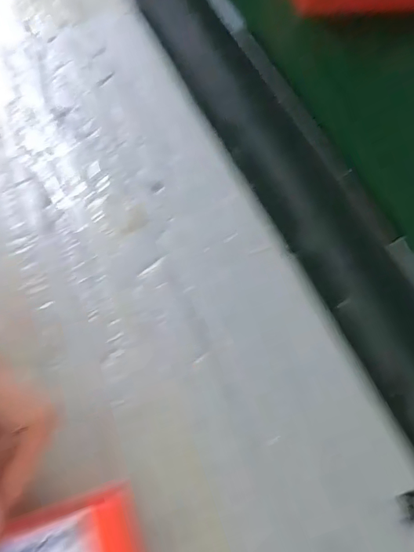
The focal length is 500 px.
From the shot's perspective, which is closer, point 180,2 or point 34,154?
point 34,154

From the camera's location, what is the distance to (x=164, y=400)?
30.9cm

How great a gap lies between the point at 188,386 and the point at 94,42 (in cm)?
30.9

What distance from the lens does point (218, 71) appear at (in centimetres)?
43.4

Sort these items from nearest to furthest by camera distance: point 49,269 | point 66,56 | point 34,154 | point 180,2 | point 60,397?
point 60,397, point 49,269, point 34,154, point 66,56, point 180,2

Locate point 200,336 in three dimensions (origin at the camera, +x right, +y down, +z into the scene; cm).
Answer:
(-0.6, 3.8, 32.9)

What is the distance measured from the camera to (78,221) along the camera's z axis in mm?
347

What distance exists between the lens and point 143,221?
0.355 m

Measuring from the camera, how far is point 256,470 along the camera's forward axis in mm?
303

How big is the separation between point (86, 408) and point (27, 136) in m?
0.215

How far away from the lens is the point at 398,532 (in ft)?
0.995

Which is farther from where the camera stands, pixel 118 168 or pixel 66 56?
pixel 66 56

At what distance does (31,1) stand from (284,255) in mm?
335

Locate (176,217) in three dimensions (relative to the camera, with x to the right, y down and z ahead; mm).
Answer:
(-24, -44, 361)

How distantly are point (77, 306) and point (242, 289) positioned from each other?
112mm

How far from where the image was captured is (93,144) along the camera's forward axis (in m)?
0.377

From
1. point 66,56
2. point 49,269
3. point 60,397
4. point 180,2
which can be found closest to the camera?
point 60,397

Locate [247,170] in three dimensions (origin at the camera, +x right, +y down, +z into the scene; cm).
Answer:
(3.1, -8.4, 39.0)

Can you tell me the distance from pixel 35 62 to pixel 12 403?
31.0 centimetres

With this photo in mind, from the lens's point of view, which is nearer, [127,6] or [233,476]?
[233,476]

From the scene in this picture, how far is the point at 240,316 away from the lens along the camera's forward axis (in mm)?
340

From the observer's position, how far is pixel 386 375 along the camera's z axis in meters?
0.343

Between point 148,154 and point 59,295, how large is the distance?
133 millimetres
